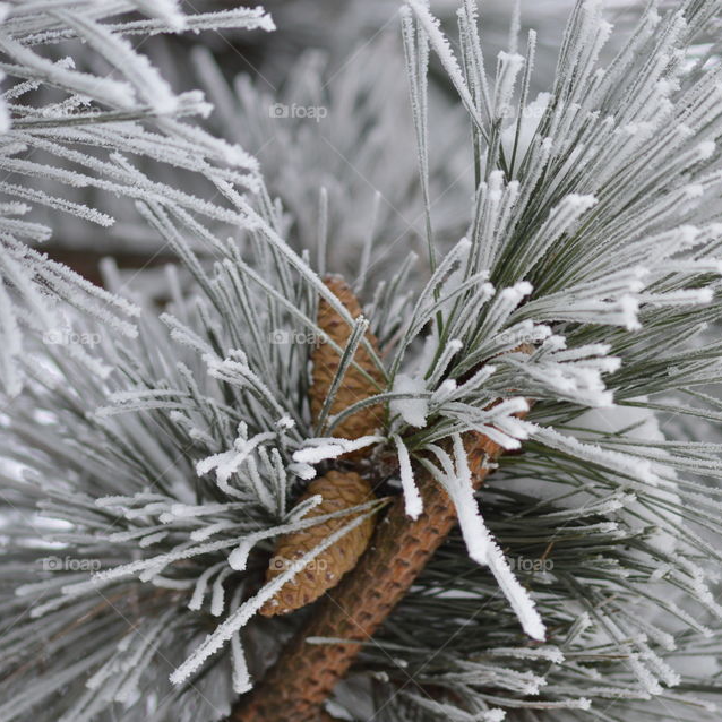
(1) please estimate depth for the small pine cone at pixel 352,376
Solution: approx. 40.5 centimetres
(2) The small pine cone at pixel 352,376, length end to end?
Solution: approx. 5.2 centimetres
